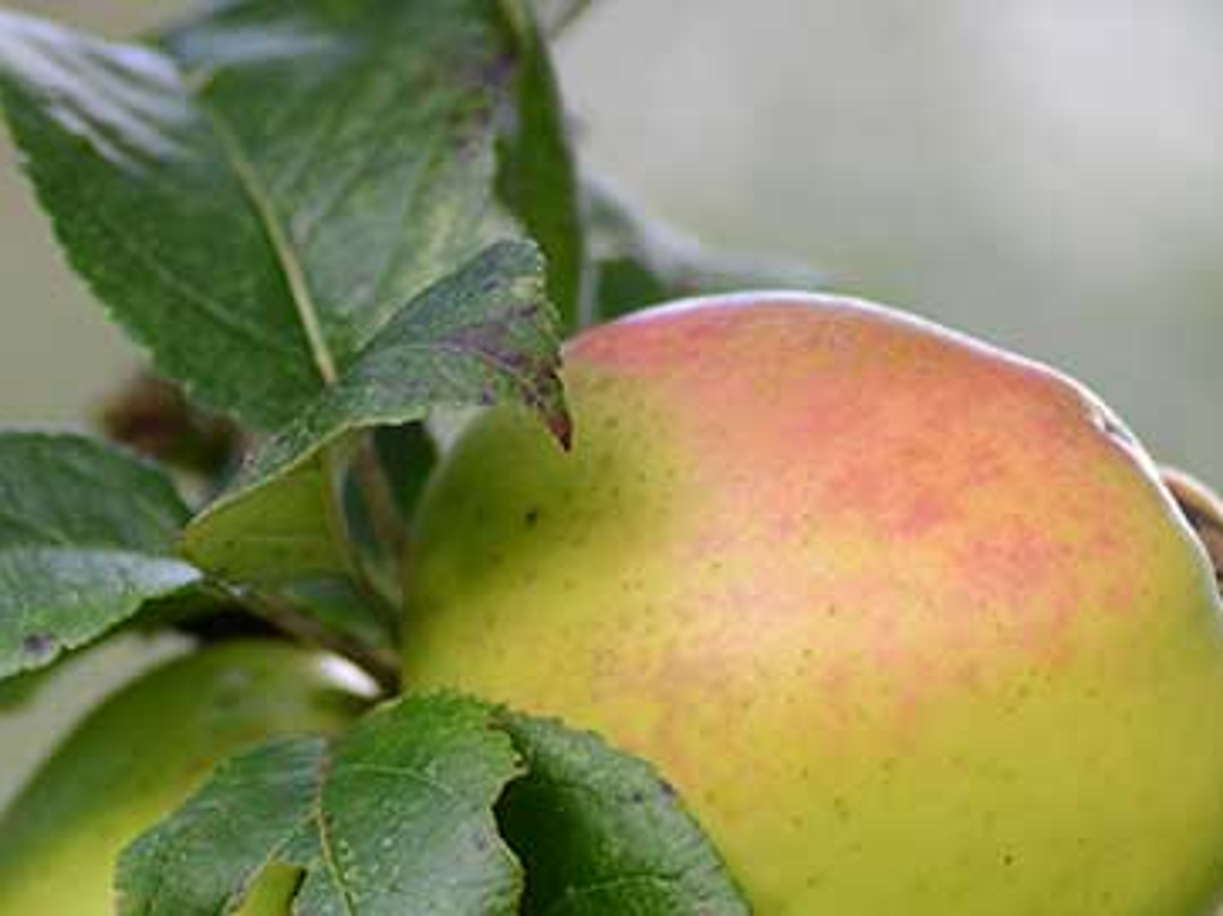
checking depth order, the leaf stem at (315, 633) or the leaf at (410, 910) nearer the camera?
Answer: The leaf.
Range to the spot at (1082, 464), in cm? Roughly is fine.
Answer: 34cm.
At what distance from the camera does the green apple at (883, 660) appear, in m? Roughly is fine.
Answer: 0.33m.
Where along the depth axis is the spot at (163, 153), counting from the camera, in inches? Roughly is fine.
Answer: 16in.
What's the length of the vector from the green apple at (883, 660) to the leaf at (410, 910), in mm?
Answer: 48mm.
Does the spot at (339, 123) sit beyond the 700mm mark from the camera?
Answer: No.
